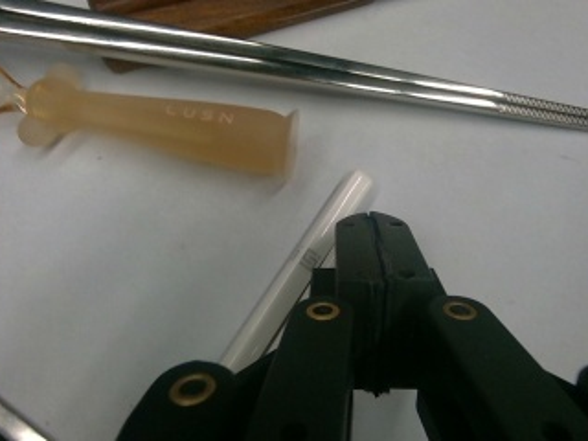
Point to the translucent amber spoon. It may not be in the frame, in which case answer 'NOT_FOUND'.
(164, 124)

